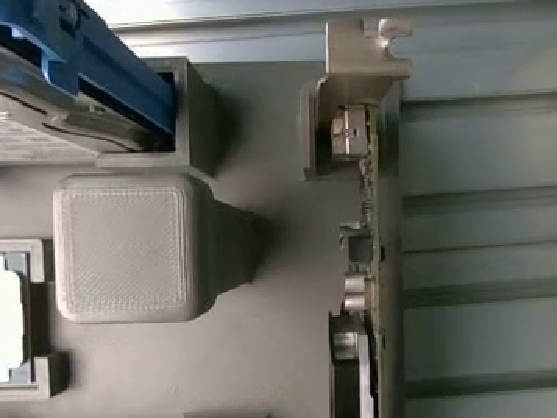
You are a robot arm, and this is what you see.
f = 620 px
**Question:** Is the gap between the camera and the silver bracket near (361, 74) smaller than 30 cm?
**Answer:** yes

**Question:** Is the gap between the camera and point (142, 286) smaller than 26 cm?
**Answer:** yes

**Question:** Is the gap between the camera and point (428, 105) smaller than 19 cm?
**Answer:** no

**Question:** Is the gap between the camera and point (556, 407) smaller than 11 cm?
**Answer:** no

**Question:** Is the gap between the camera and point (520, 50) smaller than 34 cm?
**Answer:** yes

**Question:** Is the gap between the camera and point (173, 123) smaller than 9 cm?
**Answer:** no

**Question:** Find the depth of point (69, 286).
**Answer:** 12.1 cm

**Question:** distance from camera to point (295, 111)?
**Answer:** 26.0 cm

